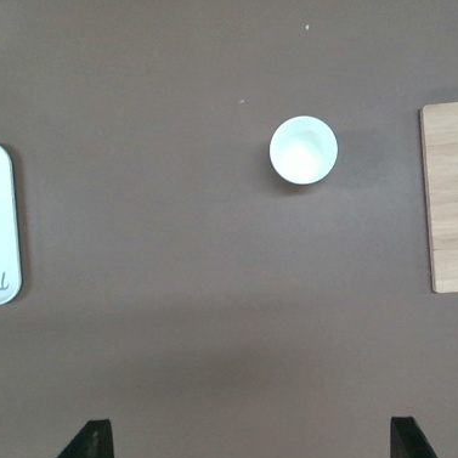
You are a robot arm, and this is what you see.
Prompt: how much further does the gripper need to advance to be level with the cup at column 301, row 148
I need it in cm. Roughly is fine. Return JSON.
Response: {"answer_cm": 41}

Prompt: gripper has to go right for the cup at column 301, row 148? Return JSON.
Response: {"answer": true}

